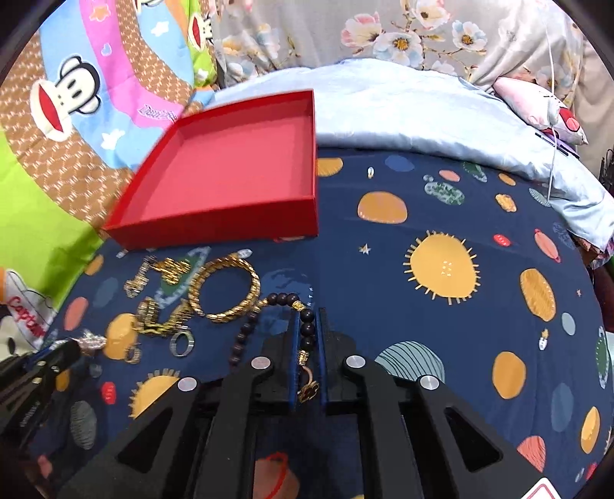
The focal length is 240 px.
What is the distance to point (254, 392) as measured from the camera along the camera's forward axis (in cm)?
6.8

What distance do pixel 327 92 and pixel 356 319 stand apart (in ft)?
1.852

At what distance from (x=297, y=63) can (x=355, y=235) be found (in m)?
1.040

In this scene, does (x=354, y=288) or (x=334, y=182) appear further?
(x=334, y=182)

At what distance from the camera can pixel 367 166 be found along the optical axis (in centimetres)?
28.5

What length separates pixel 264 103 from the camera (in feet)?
1.002

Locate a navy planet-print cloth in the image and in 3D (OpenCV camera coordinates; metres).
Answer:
[441,307], at (0.095, 0.035, 0.149)

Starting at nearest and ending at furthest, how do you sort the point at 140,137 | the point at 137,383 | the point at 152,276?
the point at 137,383 → the point at 152,276 → the point at 140,137

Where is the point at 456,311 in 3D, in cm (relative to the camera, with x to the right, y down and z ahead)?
(10.7, 3.8, 14.4)

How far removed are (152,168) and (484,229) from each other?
42.5cm

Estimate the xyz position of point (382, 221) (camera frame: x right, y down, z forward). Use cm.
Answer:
(6.9, -3.4, 21.1)

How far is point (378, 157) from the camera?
0.297m

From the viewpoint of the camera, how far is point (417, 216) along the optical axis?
0.691ft

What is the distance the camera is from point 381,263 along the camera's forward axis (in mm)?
180

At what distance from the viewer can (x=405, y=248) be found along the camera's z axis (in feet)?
0.613

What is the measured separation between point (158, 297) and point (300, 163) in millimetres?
211

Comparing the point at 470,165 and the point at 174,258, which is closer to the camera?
the point at 174,258

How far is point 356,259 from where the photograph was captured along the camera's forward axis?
185 millimetres

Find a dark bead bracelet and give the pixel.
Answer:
(272, 299)

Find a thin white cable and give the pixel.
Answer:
(553, 115)

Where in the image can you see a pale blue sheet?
(422,127)
